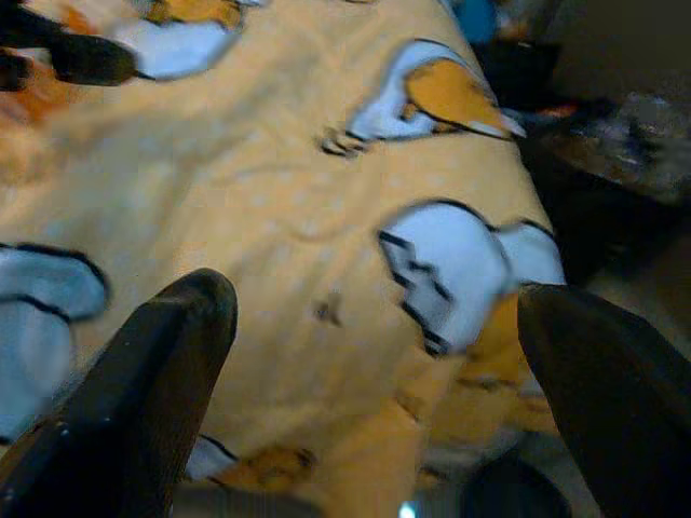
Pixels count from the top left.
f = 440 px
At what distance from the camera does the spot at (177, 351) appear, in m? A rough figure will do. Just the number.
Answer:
0.07
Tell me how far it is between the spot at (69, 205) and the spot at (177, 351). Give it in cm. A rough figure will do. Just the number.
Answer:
22
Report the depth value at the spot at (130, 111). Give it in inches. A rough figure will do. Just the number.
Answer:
11
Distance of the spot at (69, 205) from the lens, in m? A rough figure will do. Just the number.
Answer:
0.25
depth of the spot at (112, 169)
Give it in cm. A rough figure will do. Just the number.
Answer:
26
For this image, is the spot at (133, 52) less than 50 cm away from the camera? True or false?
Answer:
true
